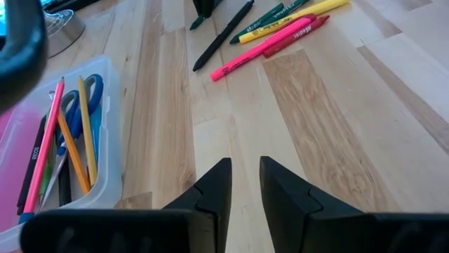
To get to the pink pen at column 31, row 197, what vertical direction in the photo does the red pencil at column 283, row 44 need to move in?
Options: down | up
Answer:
down
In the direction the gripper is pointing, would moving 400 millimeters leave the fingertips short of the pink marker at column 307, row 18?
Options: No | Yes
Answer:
No
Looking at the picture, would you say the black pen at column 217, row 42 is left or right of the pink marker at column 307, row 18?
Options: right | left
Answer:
left
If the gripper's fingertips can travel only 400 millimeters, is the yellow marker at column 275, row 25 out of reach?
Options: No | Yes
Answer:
No
